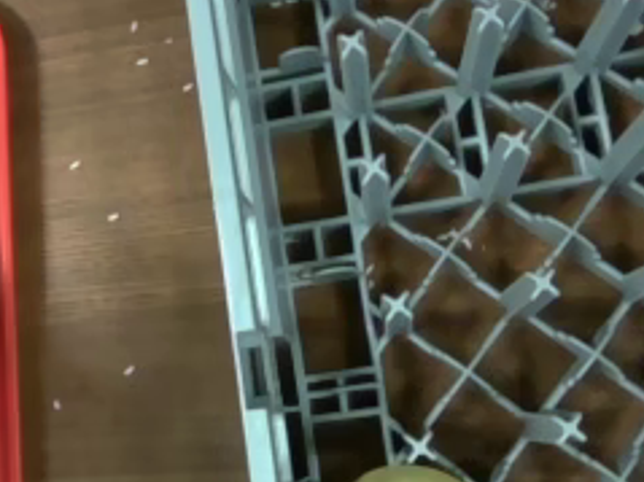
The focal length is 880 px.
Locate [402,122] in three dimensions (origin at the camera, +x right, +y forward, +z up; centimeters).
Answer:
(3.6, 42.8, 5.6)

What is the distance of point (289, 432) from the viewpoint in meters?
0.385

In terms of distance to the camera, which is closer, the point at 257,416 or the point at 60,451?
the point at 257,416

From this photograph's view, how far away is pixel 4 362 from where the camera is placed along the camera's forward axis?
1.410 feet

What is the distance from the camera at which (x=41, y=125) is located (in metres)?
0.455

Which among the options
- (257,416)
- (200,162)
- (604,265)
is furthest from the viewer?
(200,162)

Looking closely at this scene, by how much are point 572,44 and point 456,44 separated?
2.06 inches

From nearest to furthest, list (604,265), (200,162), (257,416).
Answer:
(257,416)
(604,265)
(200,162)

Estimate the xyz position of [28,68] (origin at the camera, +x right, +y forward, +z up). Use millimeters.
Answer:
(-159, 462, 93)

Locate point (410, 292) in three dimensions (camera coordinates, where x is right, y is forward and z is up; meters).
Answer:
(0.040, 0.420, -0.025)

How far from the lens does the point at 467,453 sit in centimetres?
40.2

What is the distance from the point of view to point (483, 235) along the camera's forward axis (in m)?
0.421

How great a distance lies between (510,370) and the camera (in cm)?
41.0

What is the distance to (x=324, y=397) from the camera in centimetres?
40.3

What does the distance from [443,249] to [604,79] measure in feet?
0.349

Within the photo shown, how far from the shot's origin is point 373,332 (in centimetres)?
40.4

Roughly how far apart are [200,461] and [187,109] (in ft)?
0.585

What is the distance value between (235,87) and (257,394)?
0.129 m

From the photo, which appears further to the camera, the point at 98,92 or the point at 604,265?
the point at 98,92

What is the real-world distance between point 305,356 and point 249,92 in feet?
0.417

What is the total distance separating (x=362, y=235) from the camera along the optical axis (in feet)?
1.354

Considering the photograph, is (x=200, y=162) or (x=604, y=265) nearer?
(x=604, y=265)

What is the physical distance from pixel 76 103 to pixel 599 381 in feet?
0.953
